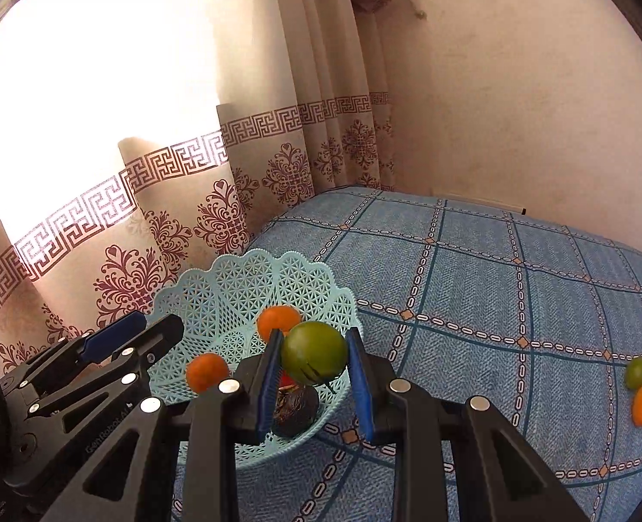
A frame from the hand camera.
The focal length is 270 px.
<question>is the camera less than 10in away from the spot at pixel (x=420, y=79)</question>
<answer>no</answer>
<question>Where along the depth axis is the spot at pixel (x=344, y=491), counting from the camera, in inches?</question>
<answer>5.1in</answer>
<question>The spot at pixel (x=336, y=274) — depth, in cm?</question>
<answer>30.9cm</answer>
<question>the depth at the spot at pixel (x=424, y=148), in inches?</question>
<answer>36.7in</answer>
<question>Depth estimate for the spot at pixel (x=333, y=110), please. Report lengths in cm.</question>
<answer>56.3cm</answer>
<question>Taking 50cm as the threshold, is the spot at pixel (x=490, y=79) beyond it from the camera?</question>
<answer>yes</answer>
